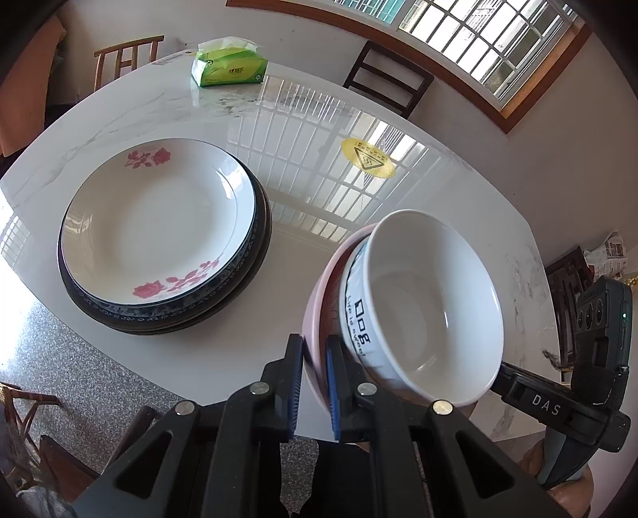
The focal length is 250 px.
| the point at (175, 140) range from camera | 186 mm. |
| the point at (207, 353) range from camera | 161 mm. |
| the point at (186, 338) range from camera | 160 mm. |
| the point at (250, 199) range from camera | 183 mm. |
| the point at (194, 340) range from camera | 162 mm. |
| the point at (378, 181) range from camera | 326 mm. |
